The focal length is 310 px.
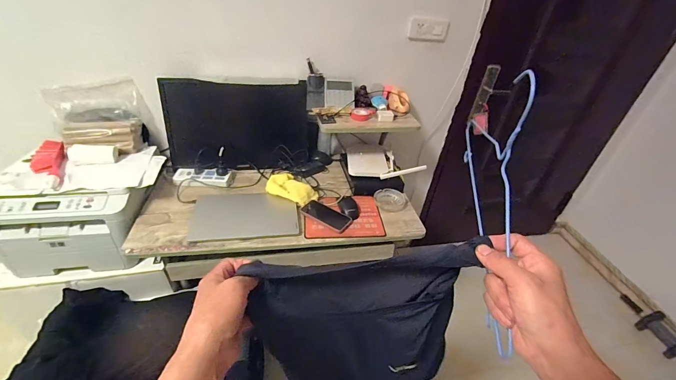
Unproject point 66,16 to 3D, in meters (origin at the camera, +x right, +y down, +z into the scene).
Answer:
(-0.824, -0.528, 0.950)

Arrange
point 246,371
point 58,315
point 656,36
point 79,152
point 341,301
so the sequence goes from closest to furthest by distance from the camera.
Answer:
1. point 341,301
2. point 246,371
3. point 58,315
4. point 79,152
5. point 656,36

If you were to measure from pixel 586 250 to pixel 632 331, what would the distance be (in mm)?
408

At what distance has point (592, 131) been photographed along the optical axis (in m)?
1.458

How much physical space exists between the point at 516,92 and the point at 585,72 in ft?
0.860

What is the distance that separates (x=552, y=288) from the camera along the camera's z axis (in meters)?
0.289

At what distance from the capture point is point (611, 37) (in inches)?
44.76

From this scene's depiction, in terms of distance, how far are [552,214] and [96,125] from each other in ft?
6.980

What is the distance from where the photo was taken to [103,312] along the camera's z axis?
2.817 ft

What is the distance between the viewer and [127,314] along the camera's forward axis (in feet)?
2.895

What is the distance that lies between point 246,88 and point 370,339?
911 millimetres

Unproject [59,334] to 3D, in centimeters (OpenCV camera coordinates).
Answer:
(-66.3, 34.4, 74.5)

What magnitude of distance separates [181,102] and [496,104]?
1.288 m

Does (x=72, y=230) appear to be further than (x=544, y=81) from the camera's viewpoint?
No

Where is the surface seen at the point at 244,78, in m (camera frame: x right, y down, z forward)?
(-0.313, -0.371, 1.043)

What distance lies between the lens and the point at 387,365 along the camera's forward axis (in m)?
0.463

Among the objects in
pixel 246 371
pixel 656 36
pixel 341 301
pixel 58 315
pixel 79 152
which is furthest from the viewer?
pixel 656 36

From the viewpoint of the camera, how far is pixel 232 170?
3.654 ft

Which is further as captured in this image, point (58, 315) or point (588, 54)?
point (588, 54)

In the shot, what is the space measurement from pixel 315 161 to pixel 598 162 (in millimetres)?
1561

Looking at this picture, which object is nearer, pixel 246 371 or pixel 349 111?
pixel 246 371

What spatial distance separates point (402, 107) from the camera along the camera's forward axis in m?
1.104

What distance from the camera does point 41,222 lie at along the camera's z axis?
0.839m
